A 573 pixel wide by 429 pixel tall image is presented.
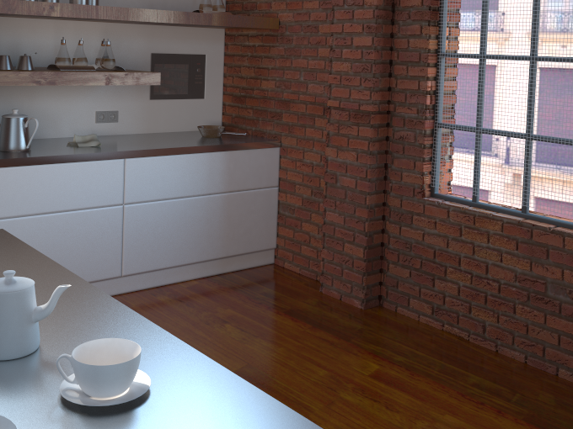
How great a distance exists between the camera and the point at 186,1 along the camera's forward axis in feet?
17.1

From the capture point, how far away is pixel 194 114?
546cm

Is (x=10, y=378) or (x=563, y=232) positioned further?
(x=563, y=232)

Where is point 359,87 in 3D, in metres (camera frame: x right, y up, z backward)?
(0.43, 0.74, -4.28)

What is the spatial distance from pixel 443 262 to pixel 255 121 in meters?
1.83

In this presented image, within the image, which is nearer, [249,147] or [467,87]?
[249,147]

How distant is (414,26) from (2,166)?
236cm

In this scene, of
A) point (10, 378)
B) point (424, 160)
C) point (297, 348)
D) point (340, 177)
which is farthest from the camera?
point (340, 177)

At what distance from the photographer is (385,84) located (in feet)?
13.9

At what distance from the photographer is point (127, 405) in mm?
1315

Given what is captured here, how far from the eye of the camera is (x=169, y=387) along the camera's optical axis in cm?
138

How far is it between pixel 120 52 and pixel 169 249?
1400 mm

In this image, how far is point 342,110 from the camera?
14.5 ft

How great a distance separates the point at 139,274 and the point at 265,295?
2.55ft

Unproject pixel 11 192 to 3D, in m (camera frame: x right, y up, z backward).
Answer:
(-1.47, 0.12, -4.01)

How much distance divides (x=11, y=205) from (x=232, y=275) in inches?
61.2

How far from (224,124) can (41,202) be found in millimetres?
1844

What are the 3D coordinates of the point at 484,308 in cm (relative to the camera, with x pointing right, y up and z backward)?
(103, -48, -398)

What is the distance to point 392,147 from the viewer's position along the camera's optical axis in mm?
4310

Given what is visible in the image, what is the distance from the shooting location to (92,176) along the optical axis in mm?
4283

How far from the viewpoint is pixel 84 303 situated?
5.83ft

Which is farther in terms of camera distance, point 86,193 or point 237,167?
point 237,167

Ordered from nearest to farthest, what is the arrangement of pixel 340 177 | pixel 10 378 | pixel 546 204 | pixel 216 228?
pixel 10 378 < pixel 340 177 < pixel 216 228 < pixel 546 204
